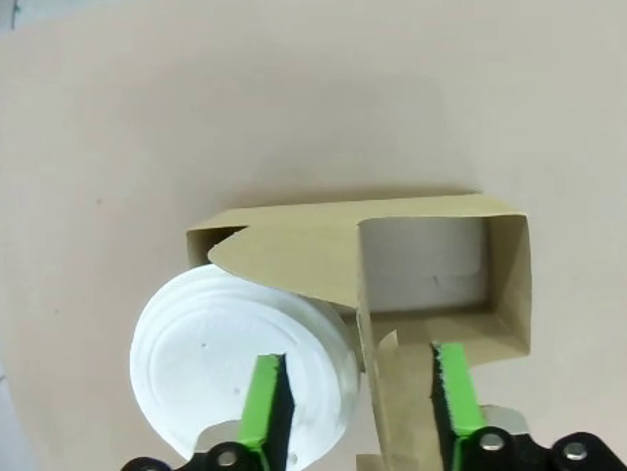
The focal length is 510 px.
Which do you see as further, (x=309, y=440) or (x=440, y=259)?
(x=440, y=259)

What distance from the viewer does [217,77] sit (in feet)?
1.086

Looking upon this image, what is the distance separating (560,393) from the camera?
35.1cm

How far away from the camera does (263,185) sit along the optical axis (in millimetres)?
341

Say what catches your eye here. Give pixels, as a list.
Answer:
- carrier (326, 255)

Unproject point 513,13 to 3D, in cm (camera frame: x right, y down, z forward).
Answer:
(13.6, -15.6, 31.1)

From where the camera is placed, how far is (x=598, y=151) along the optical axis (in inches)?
12.68

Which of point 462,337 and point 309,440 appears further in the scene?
point 462,337

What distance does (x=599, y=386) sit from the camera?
0.349 metres

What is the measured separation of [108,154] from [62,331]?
146 millimetres

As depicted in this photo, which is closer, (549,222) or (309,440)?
(309,440)

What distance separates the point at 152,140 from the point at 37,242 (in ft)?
0.417

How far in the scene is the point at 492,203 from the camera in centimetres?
29.6

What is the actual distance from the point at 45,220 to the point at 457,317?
31.5 centimetres

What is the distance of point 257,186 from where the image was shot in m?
0.341

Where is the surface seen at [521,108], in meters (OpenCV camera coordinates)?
(0.142, -0.089, 0.322)

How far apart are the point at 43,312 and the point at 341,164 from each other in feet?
0.859

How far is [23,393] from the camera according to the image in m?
0.381
